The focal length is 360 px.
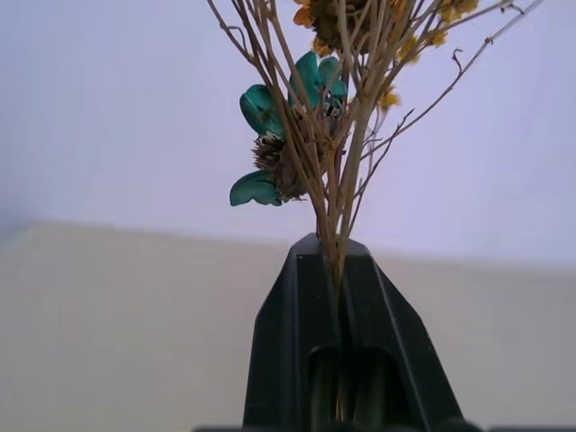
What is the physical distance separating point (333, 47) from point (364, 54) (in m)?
0.011

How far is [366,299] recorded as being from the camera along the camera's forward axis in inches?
2.69

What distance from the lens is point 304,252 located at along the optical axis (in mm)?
77

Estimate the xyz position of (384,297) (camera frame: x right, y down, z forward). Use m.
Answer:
(0.019, 0.016, 0.069)

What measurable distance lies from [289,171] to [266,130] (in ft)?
0.045

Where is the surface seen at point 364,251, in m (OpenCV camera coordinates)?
(0.017, 0.007, 0.078)

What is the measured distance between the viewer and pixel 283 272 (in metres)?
0.077

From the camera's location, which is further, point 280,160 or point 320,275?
point 280,160

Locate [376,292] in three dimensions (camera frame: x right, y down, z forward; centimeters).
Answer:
(1.7, 1.5, 7.0)

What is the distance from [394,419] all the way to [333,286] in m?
0.026

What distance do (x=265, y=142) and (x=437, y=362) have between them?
0.069 meters

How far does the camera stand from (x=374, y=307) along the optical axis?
0.067 m

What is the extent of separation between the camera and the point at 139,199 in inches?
22.70

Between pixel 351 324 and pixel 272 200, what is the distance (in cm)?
5.0

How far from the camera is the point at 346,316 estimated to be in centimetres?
6.7

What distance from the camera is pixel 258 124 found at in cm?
10.0

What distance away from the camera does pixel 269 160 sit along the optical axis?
0.100m

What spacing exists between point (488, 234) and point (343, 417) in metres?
0.700

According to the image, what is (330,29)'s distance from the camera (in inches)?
3.82
